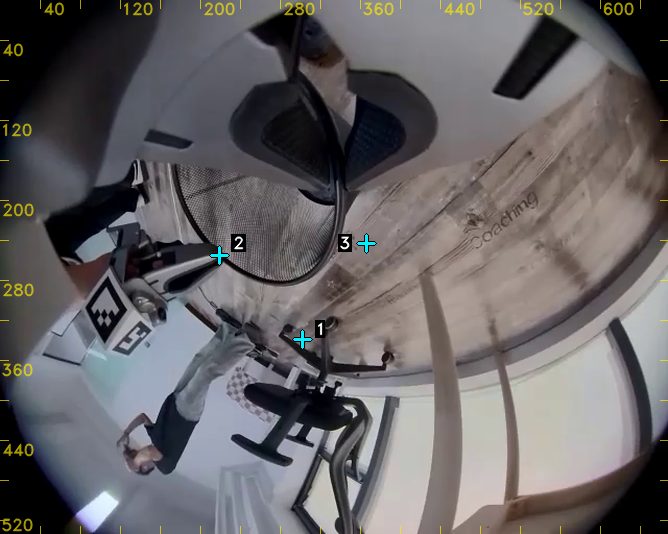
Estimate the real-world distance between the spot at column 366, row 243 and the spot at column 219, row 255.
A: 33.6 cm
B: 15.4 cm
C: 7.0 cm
A
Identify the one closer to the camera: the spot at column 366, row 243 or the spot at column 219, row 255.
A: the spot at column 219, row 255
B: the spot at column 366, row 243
A
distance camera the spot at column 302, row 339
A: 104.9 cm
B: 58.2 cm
A
